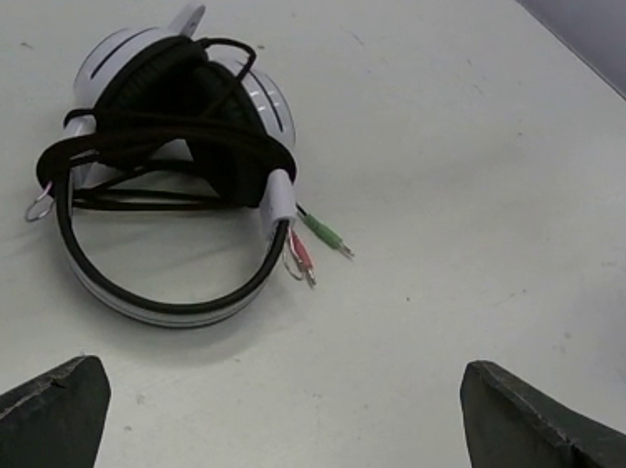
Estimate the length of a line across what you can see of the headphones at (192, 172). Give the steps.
True size ≈ 15.9 cm
Endpoints: (66, 117), (293, 217)
Apparent size = √((293 - 66)² + (217 - 117)²) = 248 px
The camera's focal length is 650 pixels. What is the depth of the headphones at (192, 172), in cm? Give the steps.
Distance = focal length × true size / apparent size = 650 × 15.9 / 248 = 41.7 cm
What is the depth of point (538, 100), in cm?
69.0
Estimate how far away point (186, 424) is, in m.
0.389
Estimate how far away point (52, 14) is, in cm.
55.8
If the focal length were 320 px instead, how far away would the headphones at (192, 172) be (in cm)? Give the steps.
Distance = focal length × true size / apparent size = 320 × 15.9 / 248 = 20.5 cm
